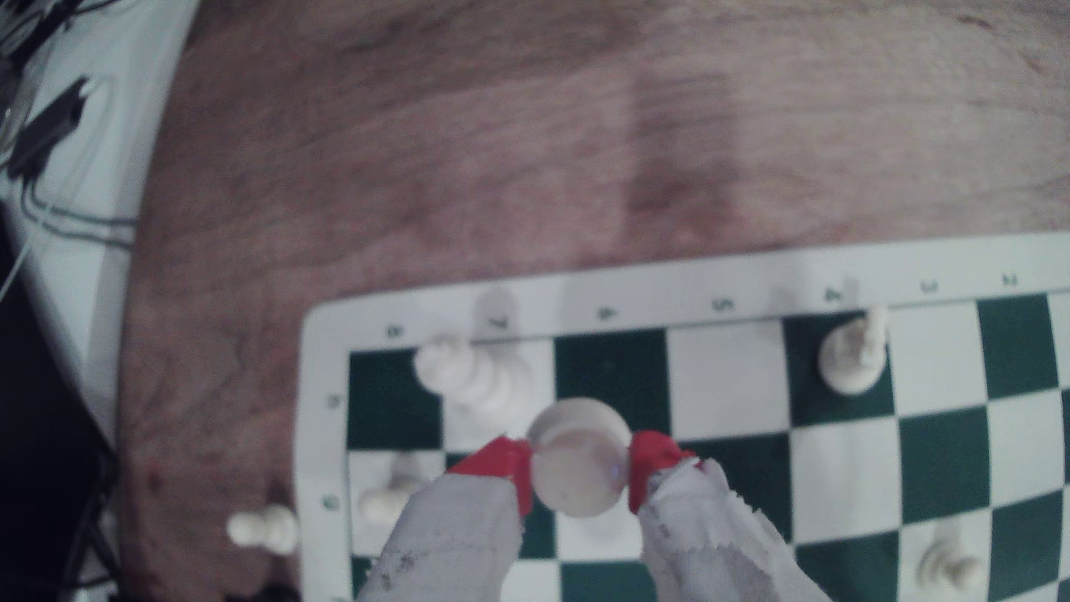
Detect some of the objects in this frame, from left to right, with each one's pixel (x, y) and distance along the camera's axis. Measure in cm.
- black cable adapter: [34, 145]; 32.6 cm
- green and white chessboard: [965, 433]; 19.2 cm

